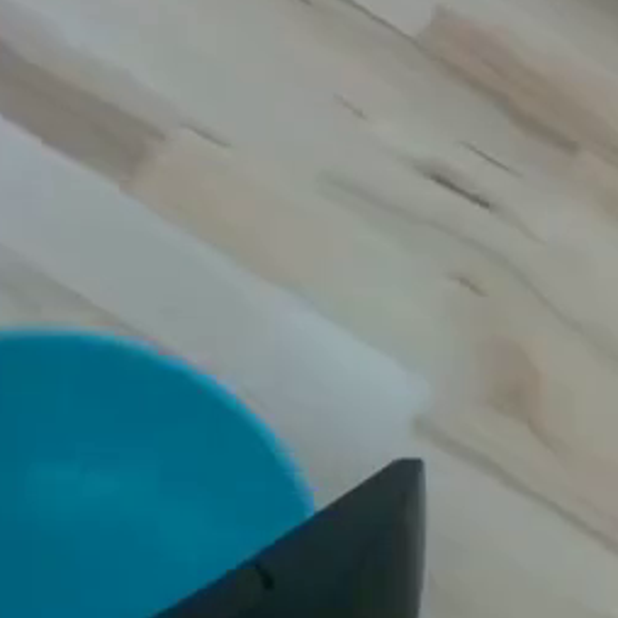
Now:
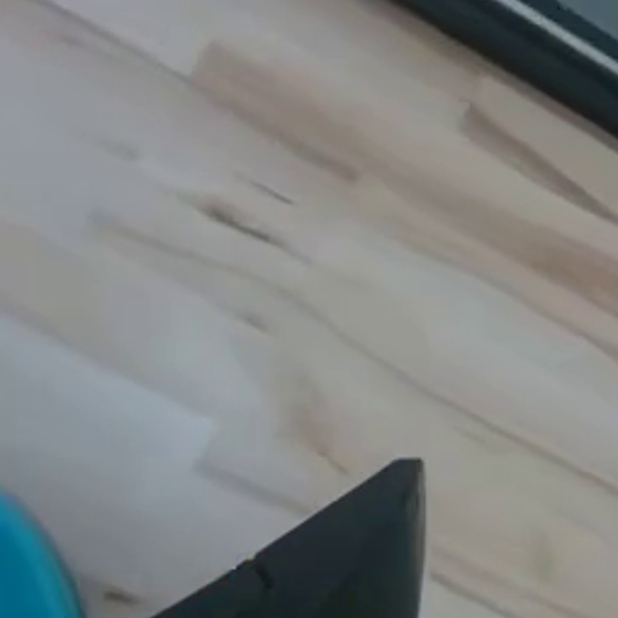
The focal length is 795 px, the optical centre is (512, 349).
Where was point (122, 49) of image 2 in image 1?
[357, 12]
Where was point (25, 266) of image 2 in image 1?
[263, 219]
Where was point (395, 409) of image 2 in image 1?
[599, 385]
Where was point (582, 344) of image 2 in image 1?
out of view
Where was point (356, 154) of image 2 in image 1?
[573, 124]
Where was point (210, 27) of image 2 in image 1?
out of view
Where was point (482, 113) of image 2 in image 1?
out of view
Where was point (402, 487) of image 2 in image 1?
on the gripper
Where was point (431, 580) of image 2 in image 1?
out of view
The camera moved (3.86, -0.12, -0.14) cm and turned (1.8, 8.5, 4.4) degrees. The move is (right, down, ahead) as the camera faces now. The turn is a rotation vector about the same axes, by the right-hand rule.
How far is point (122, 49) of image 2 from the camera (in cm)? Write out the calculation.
In image 1: (357, 12)
Lens distortion: small
With the camera's turn undone = (357, 12) rotated by (-1.8, -8.5, -4.4) degrees = (207, 45)
Shift in x = 207 - 122 = 85 px
Pixels from centre = 207 - 512 = -305 px
Depth = (focal length · move right - pixels from centre · move ahead) / shift = (795 · 3.86 - (-305) · (-0.14)) / 85 = (3068.7 - 42.7) / 85 = 3026 / 85 = 35.6 cm
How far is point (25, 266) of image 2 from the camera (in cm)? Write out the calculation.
In image 1: (263, 219)
Lens distortion: small
With the camera's turn undone = (263, 219) rotated by (-1.8, -8.5, -4.4) degrees = (119, 263)
Shift in x = 119 - 25 = 94 px
Pixels from centre = 119 - 512 = -393 px
Depth = (focal length · move right - pixels from centre · move ahead) / shift = (795 · 3.86 - (-393) · (-0.14)) / 94 = (3068.7 - 55.02) / 94 = 3013.68 / 94 = 32.1 cm
